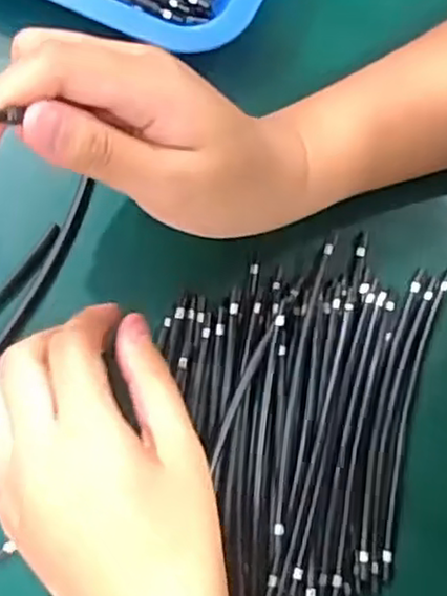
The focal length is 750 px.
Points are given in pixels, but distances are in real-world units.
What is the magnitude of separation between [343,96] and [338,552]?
0.654 feet

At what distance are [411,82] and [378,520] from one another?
194mm

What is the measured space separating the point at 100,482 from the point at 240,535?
0.265 ft

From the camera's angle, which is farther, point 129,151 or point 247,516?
point 247,516

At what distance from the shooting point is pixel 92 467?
0.27m

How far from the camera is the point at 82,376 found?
287mm

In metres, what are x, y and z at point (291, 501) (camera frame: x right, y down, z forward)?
(0.028, 0.086, 0.330)

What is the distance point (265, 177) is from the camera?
29.8cm

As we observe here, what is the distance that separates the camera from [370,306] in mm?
358

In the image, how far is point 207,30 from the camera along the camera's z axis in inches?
14.24

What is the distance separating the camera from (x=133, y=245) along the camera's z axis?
0.36 meters

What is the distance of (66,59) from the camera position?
0.25 m

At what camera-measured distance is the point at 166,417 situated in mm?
301

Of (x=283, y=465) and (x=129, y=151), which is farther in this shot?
(x=283, y=465)

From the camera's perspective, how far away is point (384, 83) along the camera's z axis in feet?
1.13

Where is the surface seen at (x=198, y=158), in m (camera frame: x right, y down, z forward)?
(-0.009, -0.052, 0.277)

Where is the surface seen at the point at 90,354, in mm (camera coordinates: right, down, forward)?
(-52, 22, 294)

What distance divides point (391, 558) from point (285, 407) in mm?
76

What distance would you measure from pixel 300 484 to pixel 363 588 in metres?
0.05

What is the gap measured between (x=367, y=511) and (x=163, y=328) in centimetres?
11.9

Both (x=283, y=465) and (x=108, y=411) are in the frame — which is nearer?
(x=108, y=411)
